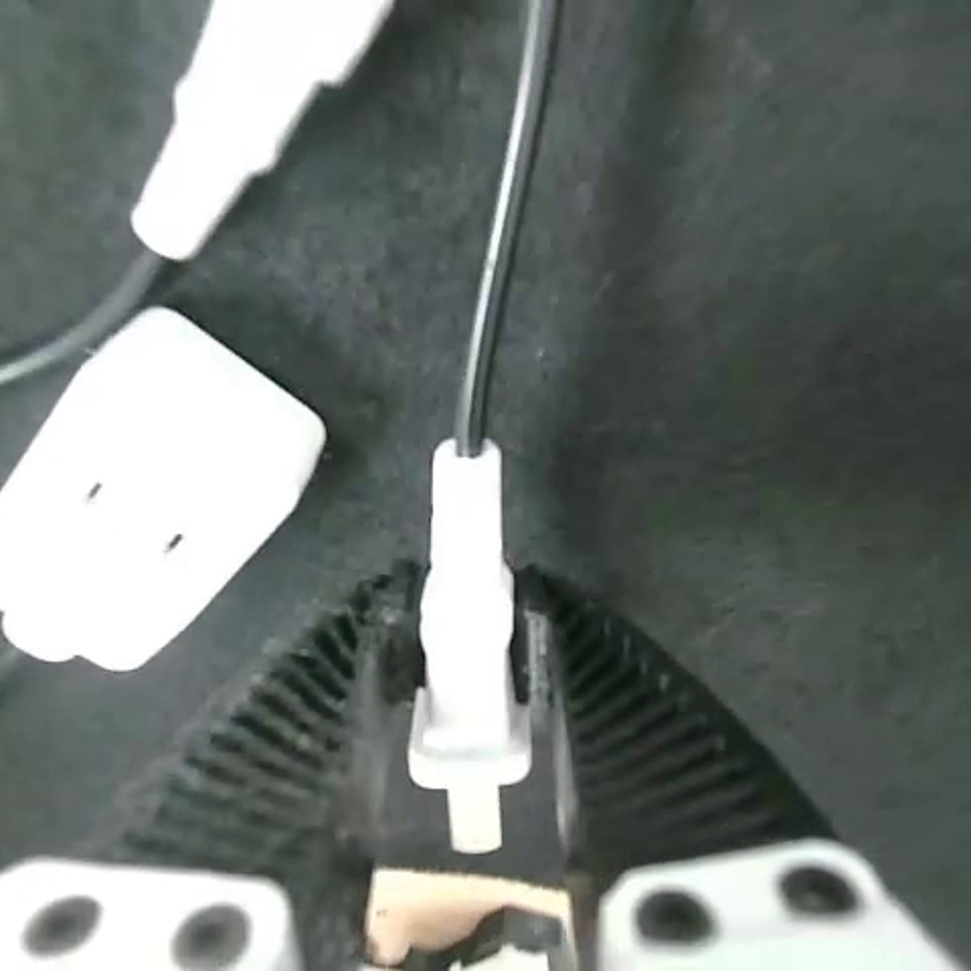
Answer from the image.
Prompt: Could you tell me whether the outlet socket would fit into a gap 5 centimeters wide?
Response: Yes

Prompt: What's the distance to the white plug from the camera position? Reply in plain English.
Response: The white plug is at a depth of 11.8 centimeters.

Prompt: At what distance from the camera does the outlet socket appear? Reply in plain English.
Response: The z-distance from the camera to the outlet socket is 11.7 centimeters.

